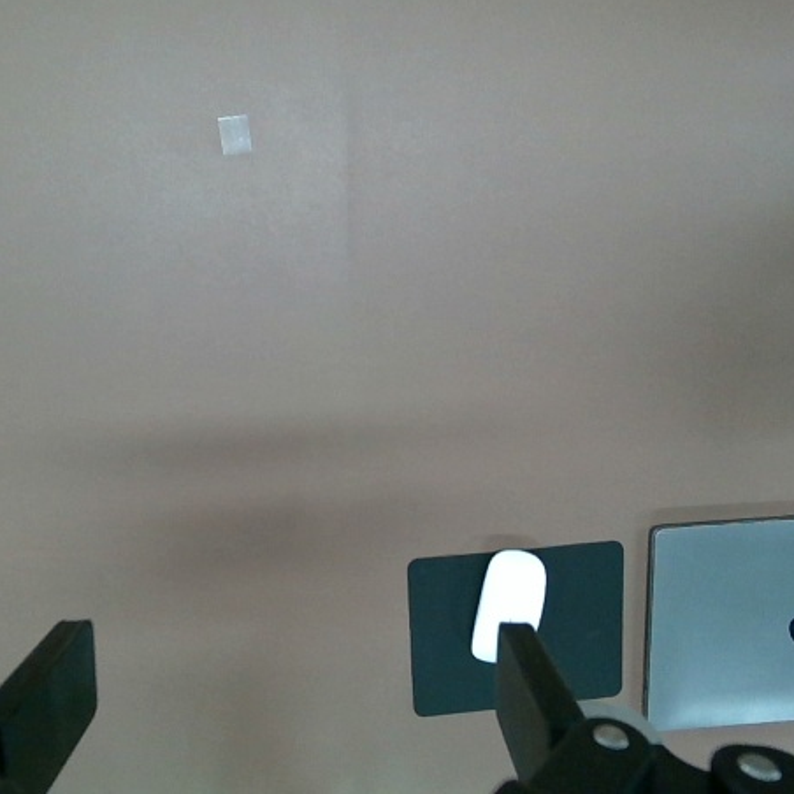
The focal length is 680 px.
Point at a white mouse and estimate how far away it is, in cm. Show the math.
Position in the image: (512, 587)
Edges: (479, 600), (539, 614)
Span in the image = sqrt((539 - 479)^2 + (614 - 600)^2) = 62 px
Actual span: about 5.9 cm
Depth = focal length * actual span / span in the image = 680 * 5.9 / 62 = 64.7 cm
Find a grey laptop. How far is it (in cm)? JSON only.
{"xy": [773, 610], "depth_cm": 66.2}
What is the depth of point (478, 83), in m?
0.57
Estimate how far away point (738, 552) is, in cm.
64.9
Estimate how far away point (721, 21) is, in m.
0.57
